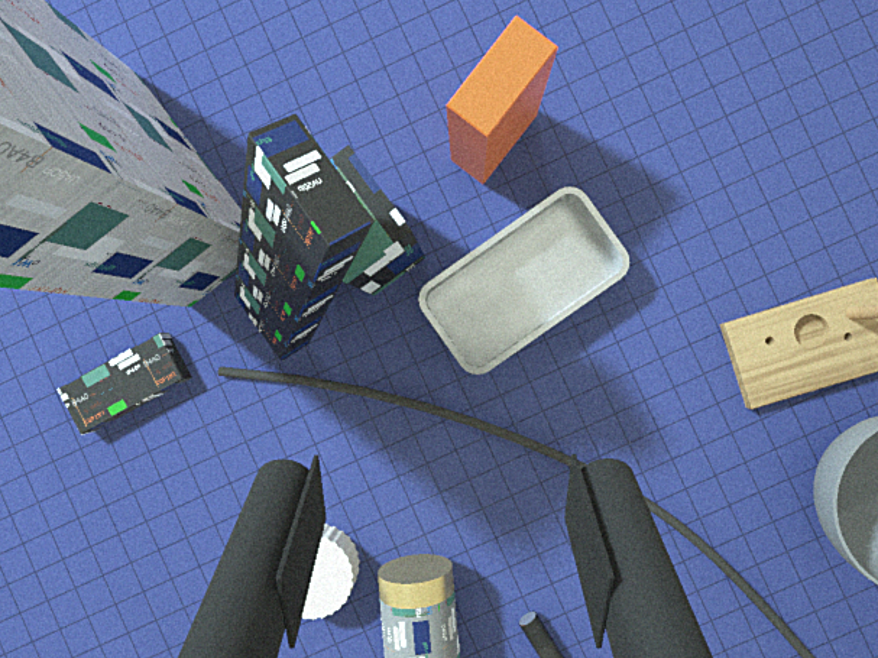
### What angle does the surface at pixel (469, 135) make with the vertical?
0°

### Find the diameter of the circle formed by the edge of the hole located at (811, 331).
2 cm

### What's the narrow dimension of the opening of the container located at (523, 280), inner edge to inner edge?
6 cm

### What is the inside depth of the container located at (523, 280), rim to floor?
2 cm

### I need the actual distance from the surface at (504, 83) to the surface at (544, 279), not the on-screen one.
14 cm

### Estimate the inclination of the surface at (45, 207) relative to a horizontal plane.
90°

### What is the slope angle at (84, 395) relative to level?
0°

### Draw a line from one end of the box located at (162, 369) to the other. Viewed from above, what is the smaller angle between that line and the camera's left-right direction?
28°

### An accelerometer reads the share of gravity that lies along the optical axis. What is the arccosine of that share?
3°

